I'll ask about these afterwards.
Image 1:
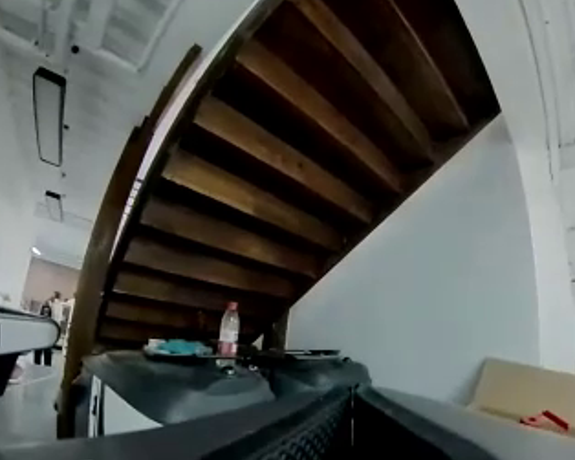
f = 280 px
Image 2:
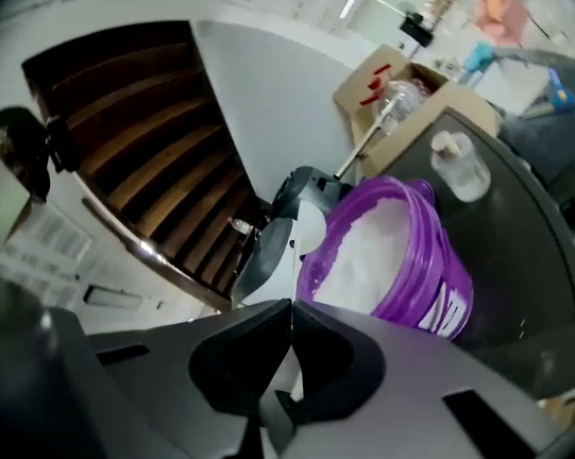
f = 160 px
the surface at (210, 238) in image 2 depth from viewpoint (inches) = 59.1
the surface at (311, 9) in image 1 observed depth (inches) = 34.1
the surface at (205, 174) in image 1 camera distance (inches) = 49.9
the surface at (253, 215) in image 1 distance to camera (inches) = 55.3
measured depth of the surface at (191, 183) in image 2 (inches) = 46.6
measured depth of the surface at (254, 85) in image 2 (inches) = 39.9
